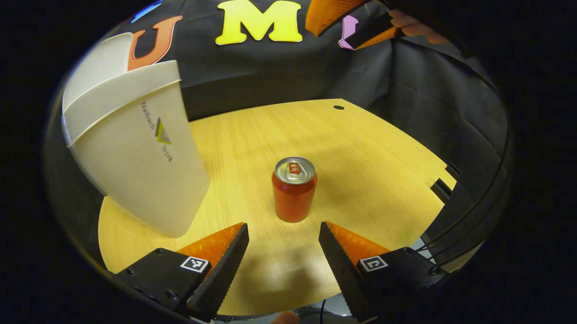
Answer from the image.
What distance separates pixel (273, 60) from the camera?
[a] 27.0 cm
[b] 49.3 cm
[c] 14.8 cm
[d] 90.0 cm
[b] 49.3 cm
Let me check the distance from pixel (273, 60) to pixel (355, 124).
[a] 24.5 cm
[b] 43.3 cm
[b] 43.3 cm
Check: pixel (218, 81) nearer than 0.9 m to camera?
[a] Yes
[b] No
[a] Yes
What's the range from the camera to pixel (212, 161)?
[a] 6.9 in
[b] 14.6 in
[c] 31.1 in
[b] 14.6 in
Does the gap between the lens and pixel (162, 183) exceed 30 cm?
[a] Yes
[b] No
[b] No
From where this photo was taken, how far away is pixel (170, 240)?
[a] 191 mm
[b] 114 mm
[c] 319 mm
[a] 191 mm
